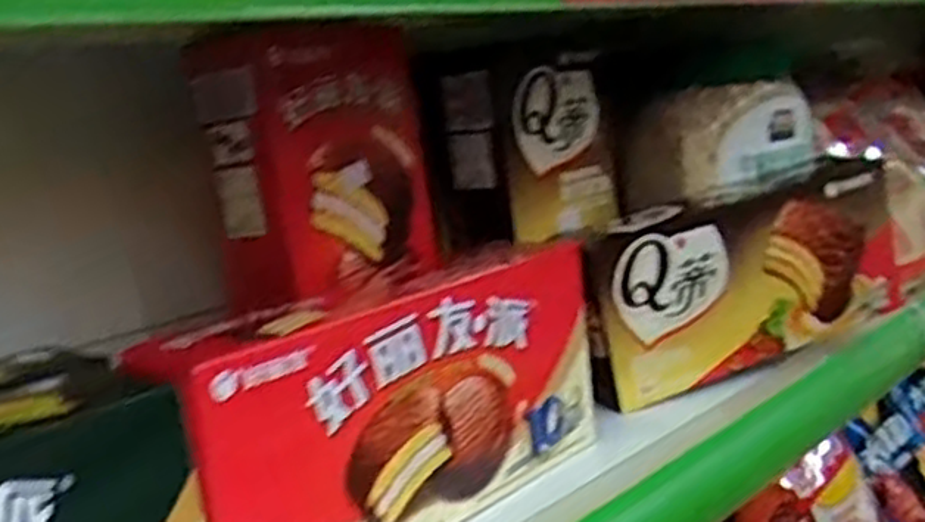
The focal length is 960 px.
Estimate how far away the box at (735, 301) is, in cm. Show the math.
Opposite edges: (588, 330), (924, 204)
Actual size: about 23.8 cm
Size in the image = sqrt((924 - 588)^2 + (330 - 204)^2) = 359 px
Distance = focal length * actual size / size in the image = 960 * 23.8 / 359 = 63.6 cm
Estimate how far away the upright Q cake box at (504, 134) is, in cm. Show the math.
Opposite edges: (502, 43), (527, 243)
Actual size: about 13.6 cm
Size in the image = sqrt((527 - 502)^2 + (243 - 43)^2) = 202 px
Distance = focal length * actual size / size in the image = 960 * 13.6 / 202 = 64.6 cm
